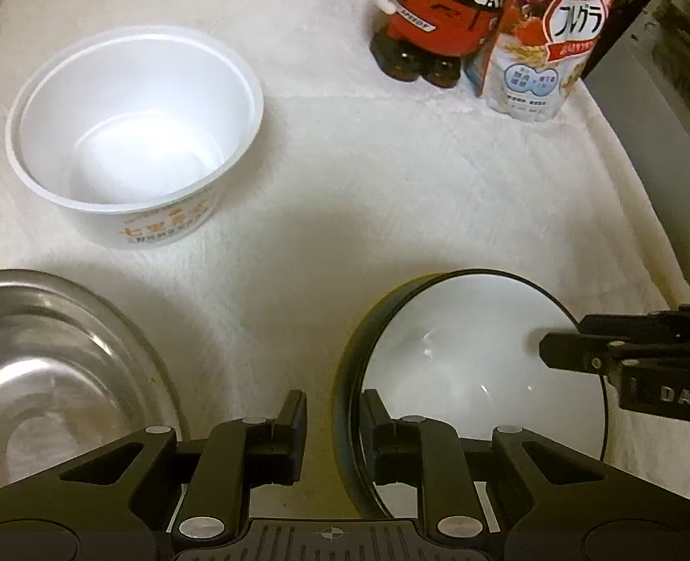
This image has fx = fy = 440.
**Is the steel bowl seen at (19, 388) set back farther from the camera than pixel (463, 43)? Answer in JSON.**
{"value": false}

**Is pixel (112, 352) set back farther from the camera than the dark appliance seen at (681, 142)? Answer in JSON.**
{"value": false}

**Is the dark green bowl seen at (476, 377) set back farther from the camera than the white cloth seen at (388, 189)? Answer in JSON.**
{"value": false}

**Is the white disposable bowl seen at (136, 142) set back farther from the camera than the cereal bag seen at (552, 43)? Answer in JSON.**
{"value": false}

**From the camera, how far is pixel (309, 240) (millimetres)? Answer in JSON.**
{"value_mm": 291}

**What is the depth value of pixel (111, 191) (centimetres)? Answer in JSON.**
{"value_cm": 26.2}

